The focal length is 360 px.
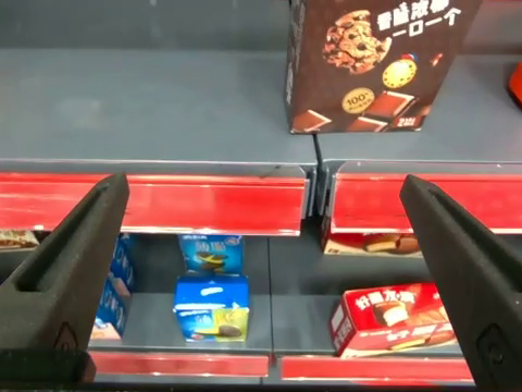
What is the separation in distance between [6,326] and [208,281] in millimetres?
404

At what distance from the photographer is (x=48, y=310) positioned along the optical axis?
0.068 m

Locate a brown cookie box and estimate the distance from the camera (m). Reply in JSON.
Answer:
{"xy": [373, 60], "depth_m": 0.200}

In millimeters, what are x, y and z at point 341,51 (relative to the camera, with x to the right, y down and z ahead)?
(44, -78, 195)

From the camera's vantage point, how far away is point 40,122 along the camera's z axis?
0.246 meters

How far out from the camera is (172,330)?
55.0 cm

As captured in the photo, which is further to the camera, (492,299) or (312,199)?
(312,199)

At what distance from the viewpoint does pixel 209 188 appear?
0.225m

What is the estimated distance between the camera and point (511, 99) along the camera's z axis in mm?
272

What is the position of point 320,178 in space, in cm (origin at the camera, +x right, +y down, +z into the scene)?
(3.8, -1.1, 23.2)

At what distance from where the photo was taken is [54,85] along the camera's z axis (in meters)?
0.273

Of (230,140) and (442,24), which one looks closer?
(442,24)

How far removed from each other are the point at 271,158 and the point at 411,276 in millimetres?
493

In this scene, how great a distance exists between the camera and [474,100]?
269 millimetres

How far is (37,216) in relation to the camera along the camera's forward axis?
23.4 centimetres

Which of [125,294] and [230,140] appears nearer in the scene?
[230,140]

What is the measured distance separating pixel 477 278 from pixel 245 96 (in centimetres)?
21.9

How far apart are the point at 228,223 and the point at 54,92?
6.80 inches
